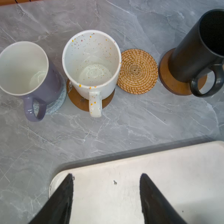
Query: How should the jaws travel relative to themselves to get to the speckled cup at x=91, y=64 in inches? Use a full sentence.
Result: Your fingertips get to the speckled cup at x=91, y=64 if you move the hand 1.4 inches left, 1.9 inches up and 9.0 inches forward.
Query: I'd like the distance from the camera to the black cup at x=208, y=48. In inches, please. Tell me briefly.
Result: The depth of the black cup at x=208, y=48 is 7.5 inches.
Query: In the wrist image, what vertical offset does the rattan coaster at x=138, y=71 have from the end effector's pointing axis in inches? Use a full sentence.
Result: Measured in the wrist cam image, the rattan coaster at x=138, y=71's vertical distance from the end effector's aim line is 1.2 inches up.
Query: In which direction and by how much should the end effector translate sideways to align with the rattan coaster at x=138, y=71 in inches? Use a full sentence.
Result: Lining my fingers up with the rattan coaster at x=138, y=71 takes a sideways move of 2.8 inches right.
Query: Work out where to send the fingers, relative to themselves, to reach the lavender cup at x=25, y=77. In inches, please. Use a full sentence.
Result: In the end effector's own frame, reaching the lavender cup at x=25, y=77 takes a move of 6.8 inches left, 1.0 inches up and 8.0 inches forward.
